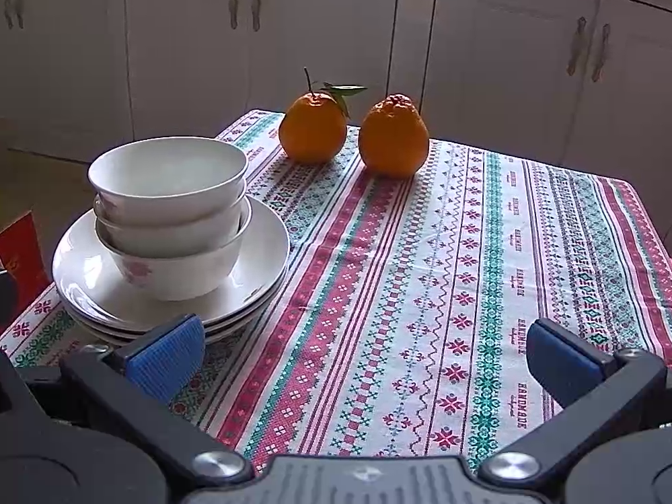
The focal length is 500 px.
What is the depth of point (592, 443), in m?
0.063
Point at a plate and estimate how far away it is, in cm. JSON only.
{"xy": [90, 284], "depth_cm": 33.4}
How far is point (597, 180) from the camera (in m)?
0.645
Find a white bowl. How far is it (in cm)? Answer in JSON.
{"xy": [161, 181], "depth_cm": 35.5}
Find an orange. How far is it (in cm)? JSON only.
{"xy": [393, 138], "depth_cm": 54.4}
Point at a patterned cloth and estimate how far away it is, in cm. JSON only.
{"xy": [389, 345], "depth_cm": 35.5}
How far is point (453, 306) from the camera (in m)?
0.400
